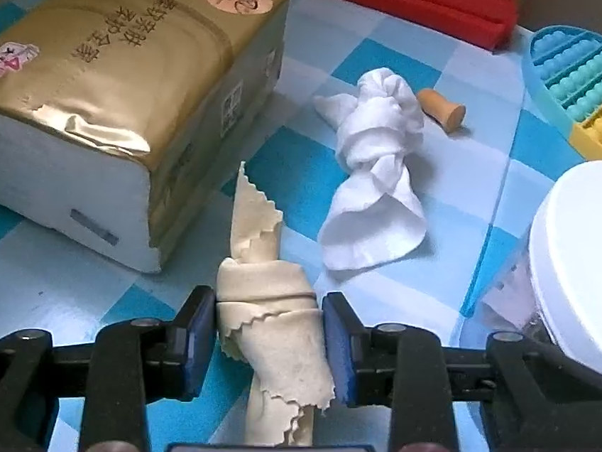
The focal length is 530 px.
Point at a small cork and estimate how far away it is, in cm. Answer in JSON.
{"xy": [441, 112], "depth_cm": 26.7}
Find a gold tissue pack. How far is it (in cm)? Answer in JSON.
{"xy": [126, 98], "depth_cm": 16.1}
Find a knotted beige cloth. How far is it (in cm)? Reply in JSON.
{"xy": [271, 318], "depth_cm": 13.6}
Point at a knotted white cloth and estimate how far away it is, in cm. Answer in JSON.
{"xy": [378, 165], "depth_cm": 20.7}
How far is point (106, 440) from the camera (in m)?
0.065
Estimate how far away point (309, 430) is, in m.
0.127
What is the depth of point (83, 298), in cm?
17.5
